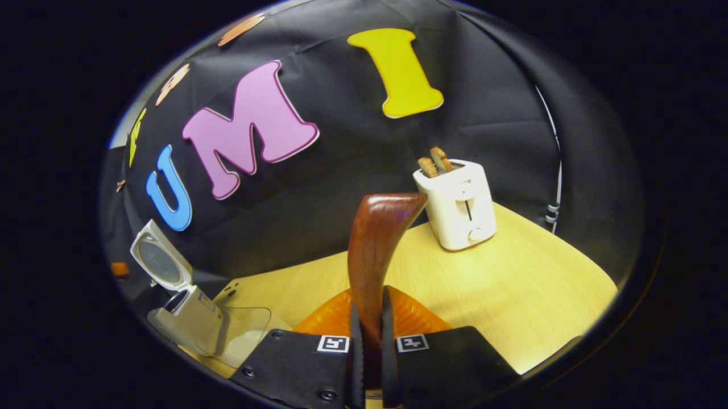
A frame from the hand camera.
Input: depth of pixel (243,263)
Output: It's about 22.3 in away.
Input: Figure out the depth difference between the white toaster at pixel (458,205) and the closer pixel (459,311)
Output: 3.1 in farther.
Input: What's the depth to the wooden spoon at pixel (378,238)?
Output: Estimated at 3.2 in.
